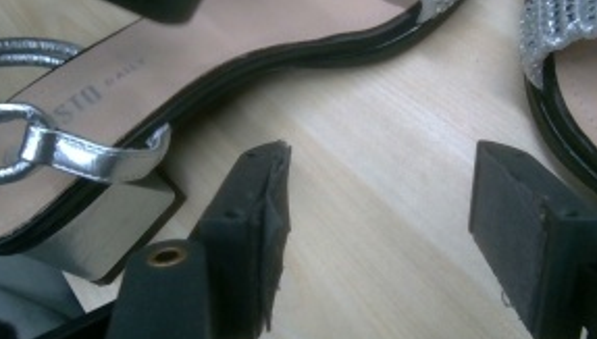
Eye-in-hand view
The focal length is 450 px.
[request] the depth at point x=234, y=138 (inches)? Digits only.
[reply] 7.5
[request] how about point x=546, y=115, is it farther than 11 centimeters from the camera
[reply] Yes.
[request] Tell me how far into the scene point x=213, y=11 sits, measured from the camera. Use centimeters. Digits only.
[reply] 18.3
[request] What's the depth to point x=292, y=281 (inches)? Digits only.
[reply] 6.4
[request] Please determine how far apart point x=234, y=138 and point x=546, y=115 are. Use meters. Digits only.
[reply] 0.119
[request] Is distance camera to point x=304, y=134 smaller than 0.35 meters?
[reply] Yes.
